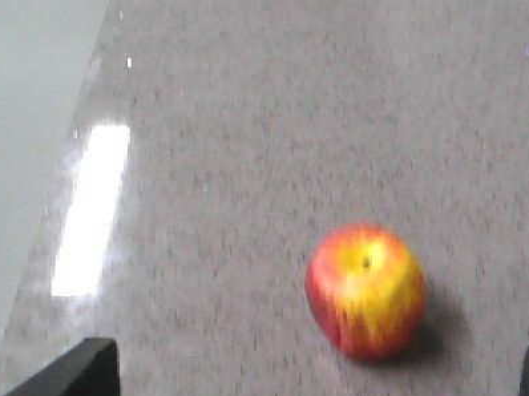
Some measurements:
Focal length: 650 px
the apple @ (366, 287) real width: 3.1 in
